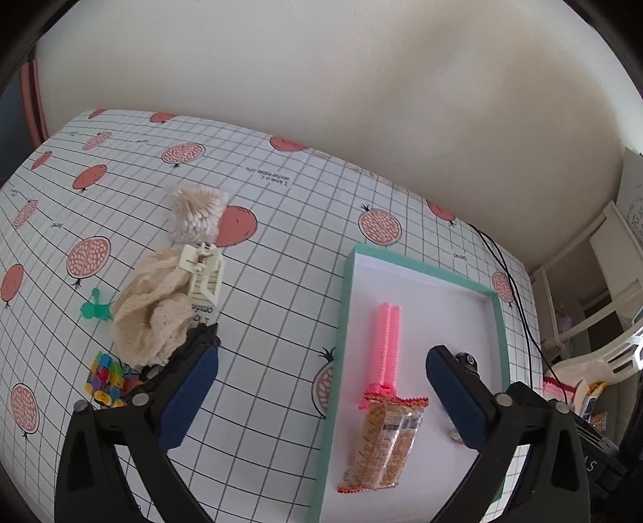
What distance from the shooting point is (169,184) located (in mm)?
276

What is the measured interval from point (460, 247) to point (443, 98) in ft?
0.85

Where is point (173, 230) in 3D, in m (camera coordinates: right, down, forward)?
(-0.159, -0.050, 0.232)

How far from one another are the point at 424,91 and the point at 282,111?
0.27m

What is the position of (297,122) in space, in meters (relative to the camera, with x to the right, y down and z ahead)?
(-0.043, -0.297, 0.408)

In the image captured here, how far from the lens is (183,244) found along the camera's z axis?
0.24 metres

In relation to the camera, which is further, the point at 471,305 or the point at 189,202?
the point at 471,305

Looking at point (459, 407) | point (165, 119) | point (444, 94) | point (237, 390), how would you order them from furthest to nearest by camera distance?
point (165, 119) → point (444, 94) → point (237, 390) → point (459, 407)

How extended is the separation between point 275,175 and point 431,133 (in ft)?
0.94

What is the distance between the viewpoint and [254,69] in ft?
1.09

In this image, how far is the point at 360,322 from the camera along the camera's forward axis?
24.5 cm

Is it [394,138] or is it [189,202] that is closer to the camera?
[189,202]

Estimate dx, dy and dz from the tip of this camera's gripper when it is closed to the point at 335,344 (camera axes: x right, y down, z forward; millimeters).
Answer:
(15, 30, 100)

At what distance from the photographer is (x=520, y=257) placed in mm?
463

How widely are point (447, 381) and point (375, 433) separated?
109 mm

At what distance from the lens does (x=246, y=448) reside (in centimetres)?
16.2

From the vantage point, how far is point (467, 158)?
0.36 metres

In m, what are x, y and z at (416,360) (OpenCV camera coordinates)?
(0.104, 0.090, 0.240)

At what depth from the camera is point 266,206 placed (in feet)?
0.97

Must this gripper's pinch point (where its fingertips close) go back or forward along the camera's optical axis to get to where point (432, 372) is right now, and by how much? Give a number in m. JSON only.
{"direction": "back", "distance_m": 0.037}

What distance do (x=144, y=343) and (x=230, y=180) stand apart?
238mm

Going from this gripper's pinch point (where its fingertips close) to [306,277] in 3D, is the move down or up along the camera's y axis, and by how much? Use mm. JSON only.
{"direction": "up", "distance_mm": 34}

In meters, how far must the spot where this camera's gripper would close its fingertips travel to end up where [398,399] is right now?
0.10

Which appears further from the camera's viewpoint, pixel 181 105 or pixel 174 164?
pixel 181 105

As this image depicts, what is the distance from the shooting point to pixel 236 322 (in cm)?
21.6

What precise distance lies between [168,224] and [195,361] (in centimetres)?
23.0

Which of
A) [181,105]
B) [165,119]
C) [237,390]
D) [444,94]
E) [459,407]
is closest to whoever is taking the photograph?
[459,407]
